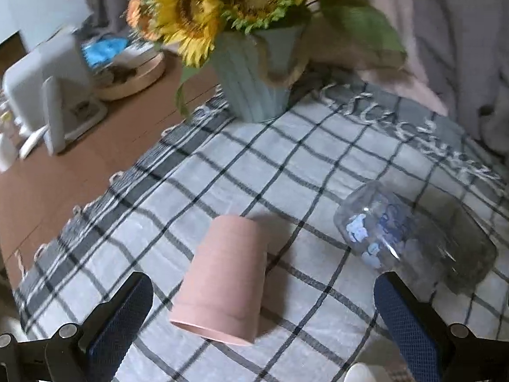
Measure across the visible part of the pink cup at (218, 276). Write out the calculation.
Physical size: about 6.5 cm
Edge pixels: (188, 269), (263, 287)
Size in the image = sqrt((263 - 188)^2 + (287 - 269)^2) = 77 px
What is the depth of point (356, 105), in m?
0.401
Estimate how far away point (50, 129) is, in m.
0.342
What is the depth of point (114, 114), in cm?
44.8
